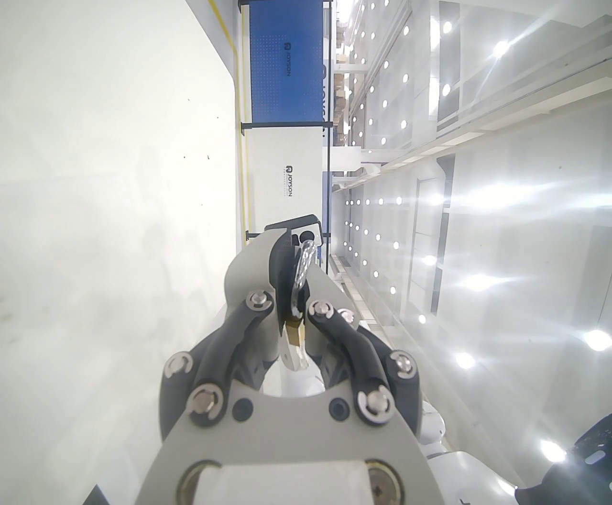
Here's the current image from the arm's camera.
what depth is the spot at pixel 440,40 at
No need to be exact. 360 centimeters
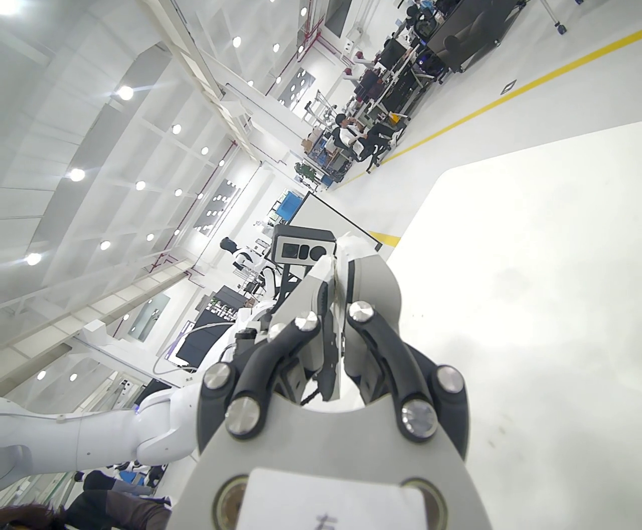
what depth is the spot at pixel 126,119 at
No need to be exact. 311 centimeters
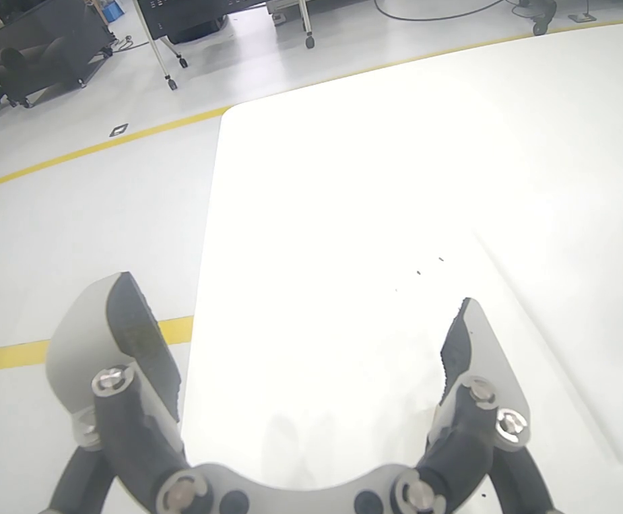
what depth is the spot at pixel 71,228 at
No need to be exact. 166 centimeters
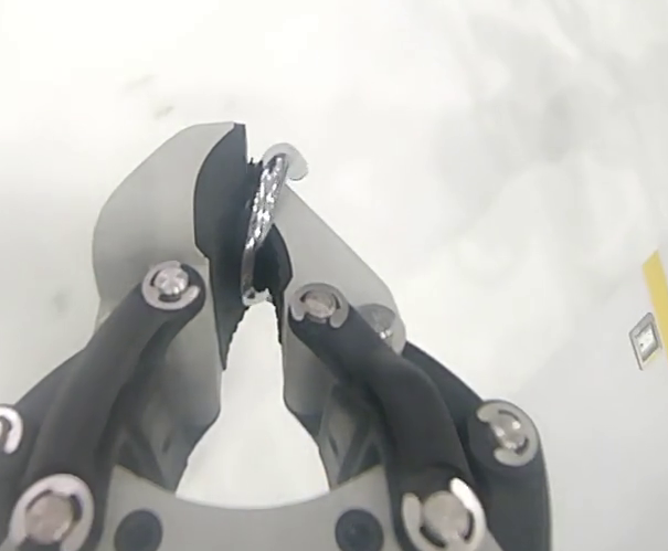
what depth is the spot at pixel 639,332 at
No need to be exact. 162 centimeters
